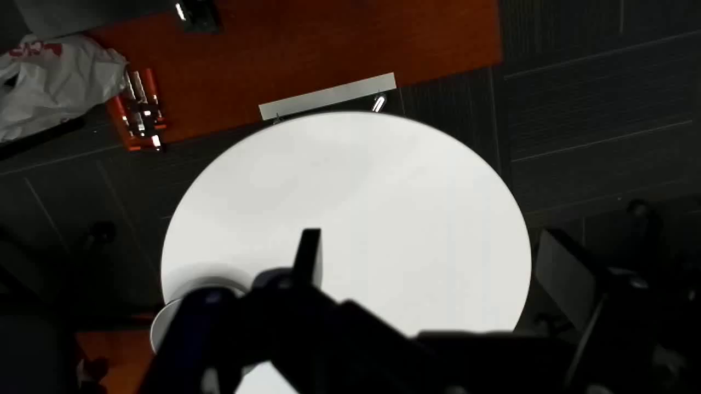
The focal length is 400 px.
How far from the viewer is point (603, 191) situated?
1.514 m

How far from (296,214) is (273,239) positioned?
0.056 meters

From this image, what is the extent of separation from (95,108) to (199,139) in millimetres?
330

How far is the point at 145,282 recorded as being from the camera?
5.166ft

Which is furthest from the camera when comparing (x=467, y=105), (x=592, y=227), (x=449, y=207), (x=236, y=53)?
(x=592, y=227)

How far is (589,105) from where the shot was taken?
1.375m

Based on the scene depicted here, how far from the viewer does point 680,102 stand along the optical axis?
4.552 feet

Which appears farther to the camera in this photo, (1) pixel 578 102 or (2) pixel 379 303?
(1) pixel 578 102

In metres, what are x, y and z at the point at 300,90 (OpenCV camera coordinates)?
(-0.168, -0.343, 1.269)

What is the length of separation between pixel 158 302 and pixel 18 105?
3.065ft

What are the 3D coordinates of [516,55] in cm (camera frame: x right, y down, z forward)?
(52.5, -46.2, 129.7)

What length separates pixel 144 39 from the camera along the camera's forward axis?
3.869ft

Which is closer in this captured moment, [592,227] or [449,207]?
[449,207]

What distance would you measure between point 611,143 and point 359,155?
4.131 ft

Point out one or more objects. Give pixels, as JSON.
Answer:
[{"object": "bowl", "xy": [162, 324]}]

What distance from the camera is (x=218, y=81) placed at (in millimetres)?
1241

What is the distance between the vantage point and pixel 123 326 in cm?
154.0

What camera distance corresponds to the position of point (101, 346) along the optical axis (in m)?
1.631
